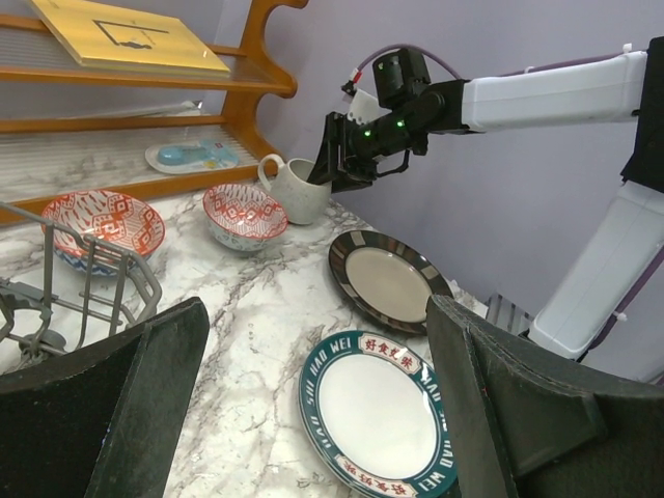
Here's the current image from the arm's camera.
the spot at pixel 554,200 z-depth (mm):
664
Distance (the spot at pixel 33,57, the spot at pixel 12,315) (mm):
302
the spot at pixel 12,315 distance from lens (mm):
322
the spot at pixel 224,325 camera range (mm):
473
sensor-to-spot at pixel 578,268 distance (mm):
412
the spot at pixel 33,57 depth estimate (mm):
444
